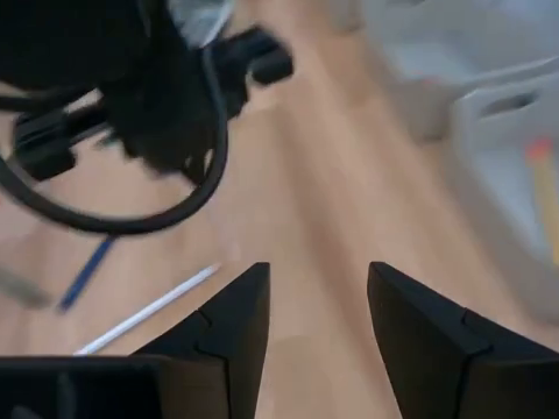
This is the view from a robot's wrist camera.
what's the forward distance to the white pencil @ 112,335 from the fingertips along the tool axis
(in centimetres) Around 14.8 centimetres forward.
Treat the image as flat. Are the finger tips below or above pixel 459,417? The finger tips appear above pixel 459,417 in the image.
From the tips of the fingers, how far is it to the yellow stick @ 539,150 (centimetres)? I'd put it at 38.4 centimetres.
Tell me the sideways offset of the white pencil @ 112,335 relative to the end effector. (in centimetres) Estimate: 15.2 centimetres to the left.
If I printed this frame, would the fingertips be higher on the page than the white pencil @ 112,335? Yes.
